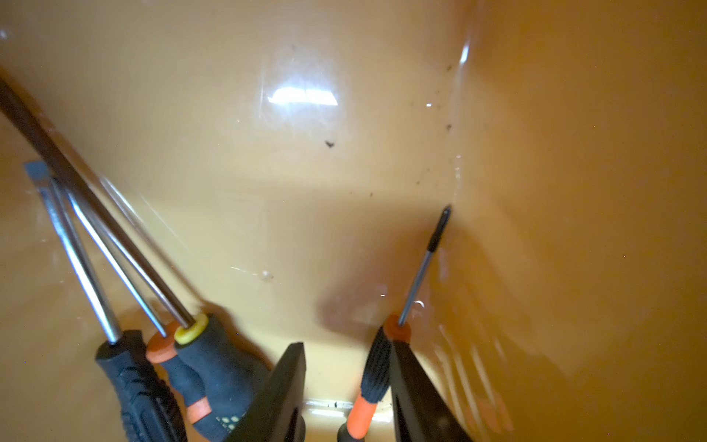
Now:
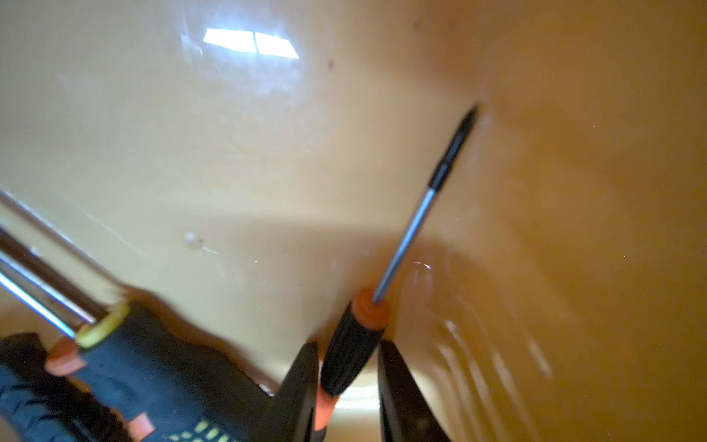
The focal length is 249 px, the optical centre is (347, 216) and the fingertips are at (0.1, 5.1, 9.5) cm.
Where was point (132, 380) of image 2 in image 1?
[205, 372]
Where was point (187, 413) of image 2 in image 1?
[238, 402]
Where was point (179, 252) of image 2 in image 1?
[253, 282]
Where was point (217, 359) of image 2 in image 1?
[258, 364]
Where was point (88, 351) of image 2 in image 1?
[184, 347]
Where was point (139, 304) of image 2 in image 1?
[214, 316]
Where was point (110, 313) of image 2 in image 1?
[197, 321]
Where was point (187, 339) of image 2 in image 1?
[240, 346]
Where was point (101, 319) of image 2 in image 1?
[192, 325]
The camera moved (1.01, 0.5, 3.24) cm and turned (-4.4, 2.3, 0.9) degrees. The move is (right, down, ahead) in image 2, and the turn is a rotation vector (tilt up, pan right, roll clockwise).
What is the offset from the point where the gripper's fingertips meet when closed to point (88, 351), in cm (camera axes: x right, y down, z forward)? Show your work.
Same point in image 1: (184, 347)
Lens distortion: small
With the camera's turn undone = (184, 347) rotated by (4.4, -2.3, -0.9) degrees = (178, 329)
Parallax in x = 178 - 88 = 90 px
Pixels from centre = 178 - 347 = -169 px
Depth = (focal length · move right - pixels from centre · move ahead) / parallax = (249 · 1.01 - (-169) · 3.24) / 90 = (251.49 - (-547.56)) / 90 = 799.05 / 90 = 8.9 cm
Right of the camera ≈ -9.3 cm
Down from the camera ≈ 4.5 cm
From the fingertips = (right, down, depth) - fingertips = (-9.3, 4.5, 8.9) - (0.1, 5.1, 9.5) = (-9.4, -0.6, -0.6) cm
Between the fingers? no
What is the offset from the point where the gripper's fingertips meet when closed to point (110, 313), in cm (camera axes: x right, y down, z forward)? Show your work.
Same point in image 1: (197, 321)
Lens distortion: small
With the camera's turn undone = (197, 321) rotated by (4.4, -2.3, -0.9) degrees = (189, 304)
Parallax in x = 189 - 110 = 79 px
Pixels from centre = 189 - 347 = -158 px
Depth = (focal length · move right - pixels from centre · move ahead) / parallax = (249 · 1.01 - (-158) · 3.24) / 79 = (251.49 - (-511.92)) / 79 = 763.41 / 79 = 9.7 cm
Right of the camera ≈ -9.2 cm
Down from the camera ≈ 3.5 cm
From the fingertips = (right, down, depth) - fingertips = (-9.2, 3.5, 9.7) - (0.1, 5.1, 9.5) = (-9.3, -1.6, 0.2) cm
Between the fingers? no
